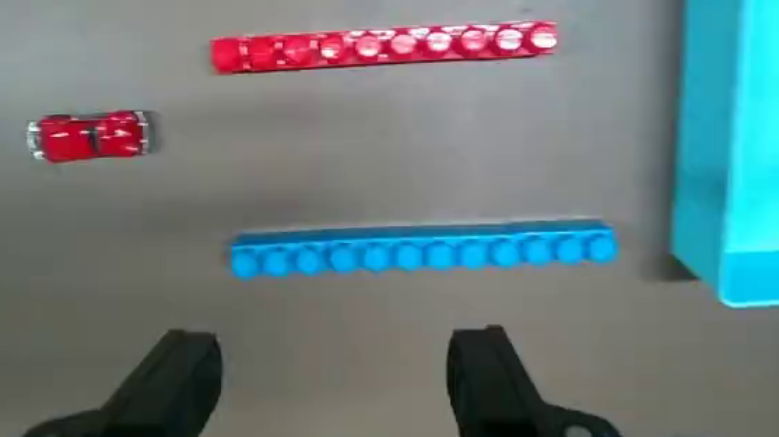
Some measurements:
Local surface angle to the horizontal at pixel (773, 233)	1°
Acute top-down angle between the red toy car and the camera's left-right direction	3°
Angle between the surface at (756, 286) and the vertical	4°
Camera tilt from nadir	17°
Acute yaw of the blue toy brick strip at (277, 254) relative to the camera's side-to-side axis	2°
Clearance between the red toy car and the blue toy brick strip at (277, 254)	12.3 cm
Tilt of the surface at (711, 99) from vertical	5°
